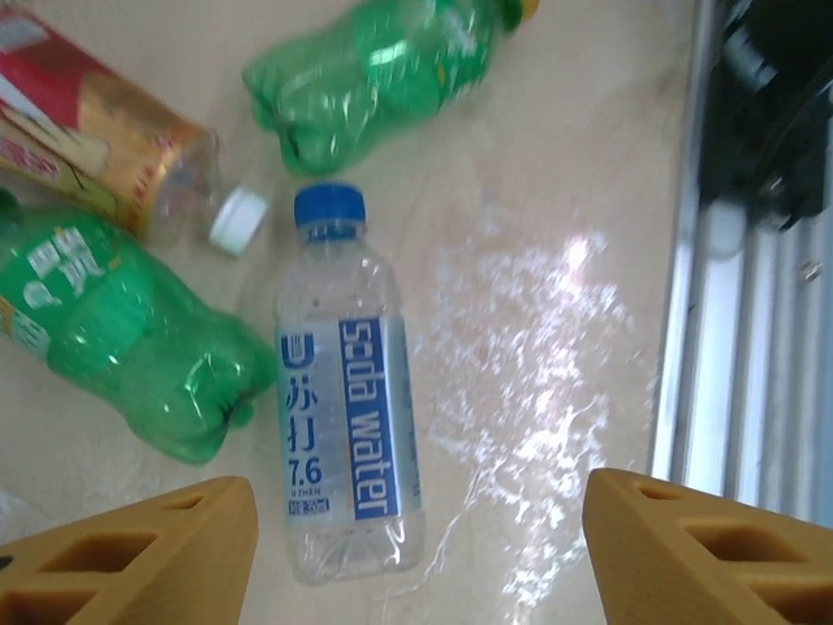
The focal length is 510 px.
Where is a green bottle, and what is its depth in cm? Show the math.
Position in the image: (91, 305)
Edge pixels: (68, 379), (157, 262)
Size in pixels = √((157 - 68)² + (379 - 262)²) = 147 px
True size ≈ 5.6 cm
Depth = focal length · true size / size in pixels = 510 · 5.6 / 147 = 19.4 cm
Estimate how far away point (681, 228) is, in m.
0.28
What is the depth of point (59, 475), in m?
0.23
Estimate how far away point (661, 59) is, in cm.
29.8
